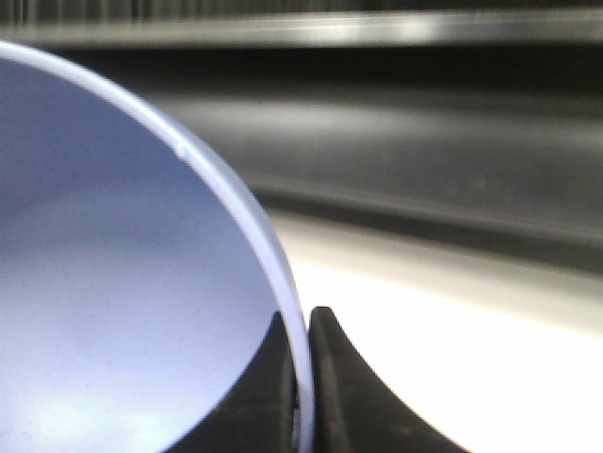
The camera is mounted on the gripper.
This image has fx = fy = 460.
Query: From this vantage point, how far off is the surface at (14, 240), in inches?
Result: 5.6
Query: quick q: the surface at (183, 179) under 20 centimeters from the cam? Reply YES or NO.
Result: YES
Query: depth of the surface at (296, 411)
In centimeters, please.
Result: 8.5
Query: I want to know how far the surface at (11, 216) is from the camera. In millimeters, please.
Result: 138
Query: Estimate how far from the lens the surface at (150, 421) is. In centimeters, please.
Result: 14.6
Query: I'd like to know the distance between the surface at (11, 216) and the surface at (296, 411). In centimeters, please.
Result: 10.7
